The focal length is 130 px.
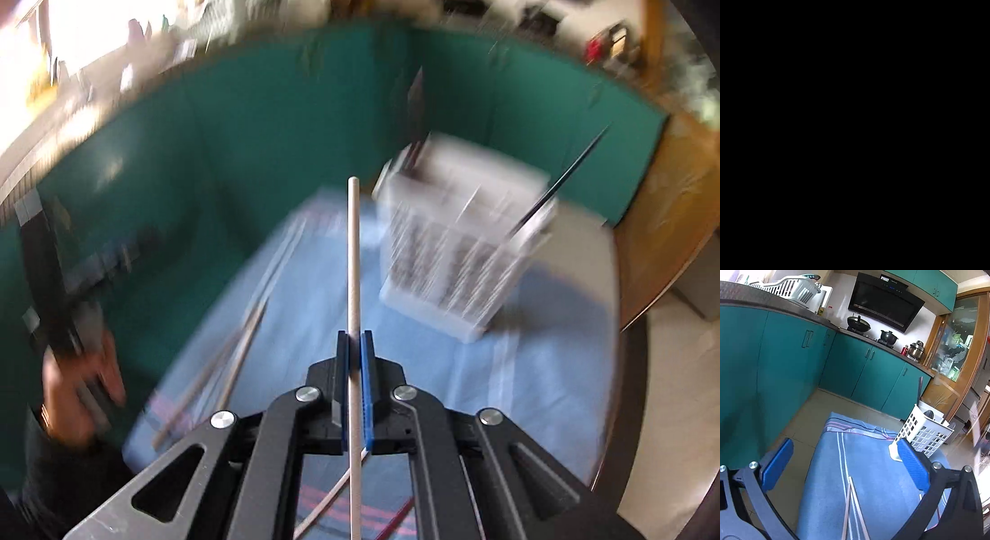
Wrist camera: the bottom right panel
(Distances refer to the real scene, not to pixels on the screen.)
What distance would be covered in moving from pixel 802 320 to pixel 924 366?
1.793 m

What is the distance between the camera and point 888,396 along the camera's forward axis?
1551mm

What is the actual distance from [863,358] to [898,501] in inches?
52.97

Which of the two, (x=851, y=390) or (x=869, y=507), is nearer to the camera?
(x=869, y=507)

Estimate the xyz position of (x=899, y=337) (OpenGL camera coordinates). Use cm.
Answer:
(68.9, 98.8, -163.8)

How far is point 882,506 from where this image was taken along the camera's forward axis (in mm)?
197

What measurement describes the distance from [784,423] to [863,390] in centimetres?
99.9

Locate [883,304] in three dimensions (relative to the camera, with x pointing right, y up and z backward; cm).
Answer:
(40.8, 131.7, -127.3)

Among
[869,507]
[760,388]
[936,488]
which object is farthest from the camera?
[760,388]

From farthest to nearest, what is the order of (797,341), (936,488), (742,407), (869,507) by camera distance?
(797,341)
(742,407)
(869,507)
(936,488)

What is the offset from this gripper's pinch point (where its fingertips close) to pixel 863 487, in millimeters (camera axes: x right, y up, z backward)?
(33, -140, -96)

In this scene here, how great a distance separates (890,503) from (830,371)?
1.409 meters

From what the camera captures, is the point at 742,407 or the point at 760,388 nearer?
the point at 742,407

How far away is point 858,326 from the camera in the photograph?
4.318 ft

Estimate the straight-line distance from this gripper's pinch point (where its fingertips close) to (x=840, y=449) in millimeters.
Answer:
180

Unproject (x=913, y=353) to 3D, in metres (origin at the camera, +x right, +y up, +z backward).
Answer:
(0.849, 0.723, -1.606)

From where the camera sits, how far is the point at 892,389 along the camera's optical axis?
1.503 meters

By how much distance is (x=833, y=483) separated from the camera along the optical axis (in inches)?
8.31

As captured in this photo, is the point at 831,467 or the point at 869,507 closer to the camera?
the point at 869,507

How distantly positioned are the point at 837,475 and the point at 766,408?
432 mm

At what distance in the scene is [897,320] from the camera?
1.436 m

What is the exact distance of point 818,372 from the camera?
3.907 feet

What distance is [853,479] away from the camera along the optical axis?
236mm

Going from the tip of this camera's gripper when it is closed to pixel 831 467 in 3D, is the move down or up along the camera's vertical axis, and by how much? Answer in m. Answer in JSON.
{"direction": "down", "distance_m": 0.100}

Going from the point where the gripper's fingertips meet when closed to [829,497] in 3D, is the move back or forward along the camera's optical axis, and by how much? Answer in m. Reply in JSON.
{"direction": "forward", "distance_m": 0.053}

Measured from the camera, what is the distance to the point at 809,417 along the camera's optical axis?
1.062 meters

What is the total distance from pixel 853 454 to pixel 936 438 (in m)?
0.237
